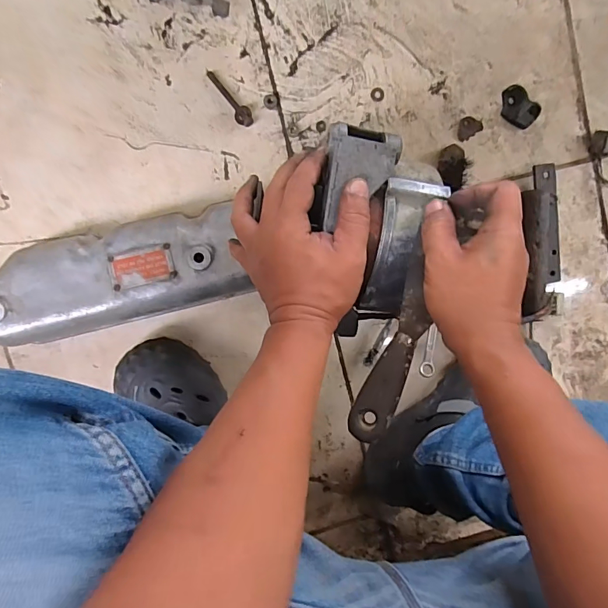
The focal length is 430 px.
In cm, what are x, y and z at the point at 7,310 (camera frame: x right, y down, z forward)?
(-31.3, 0.7, 45.4)

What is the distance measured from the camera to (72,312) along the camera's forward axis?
46.0cm

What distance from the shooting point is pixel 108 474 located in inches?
8.21

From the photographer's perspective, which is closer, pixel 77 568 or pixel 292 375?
pixel 77 568

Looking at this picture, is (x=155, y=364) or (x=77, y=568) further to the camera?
(x=155, y=364)

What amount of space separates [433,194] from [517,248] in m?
0.081

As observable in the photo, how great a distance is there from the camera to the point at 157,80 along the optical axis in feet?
1.689

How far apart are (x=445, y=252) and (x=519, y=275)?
0.171ft

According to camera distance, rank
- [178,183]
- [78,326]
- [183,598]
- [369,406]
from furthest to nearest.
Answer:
[178,183] > [78,326] > [369,406] > [183,598]

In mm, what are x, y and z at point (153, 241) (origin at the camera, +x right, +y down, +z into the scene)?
(-164, -68, 466)

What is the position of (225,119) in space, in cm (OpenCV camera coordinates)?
(-9.8, -23.0, 52.9)

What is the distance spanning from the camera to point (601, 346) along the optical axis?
60.9 cm

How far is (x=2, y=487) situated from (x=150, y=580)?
0.228ft

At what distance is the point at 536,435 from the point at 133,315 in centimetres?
40.7

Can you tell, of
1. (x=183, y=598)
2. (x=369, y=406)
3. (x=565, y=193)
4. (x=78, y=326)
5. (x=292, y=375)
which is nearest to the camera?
(x=183, y=598)

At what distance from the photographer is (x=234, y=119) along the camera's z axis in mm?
527

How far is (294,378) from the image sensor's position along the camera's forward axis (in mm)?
272

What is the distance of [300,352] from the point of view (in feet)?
0.939

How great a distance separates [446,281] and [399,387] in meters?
0.090

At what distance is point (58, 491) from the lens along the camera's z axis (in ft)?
0.615

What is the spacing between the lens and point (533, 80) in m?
0.556

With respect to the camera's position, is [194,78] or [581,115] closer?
[194,78]

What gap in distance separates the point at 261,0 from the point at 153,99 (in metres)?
0.178
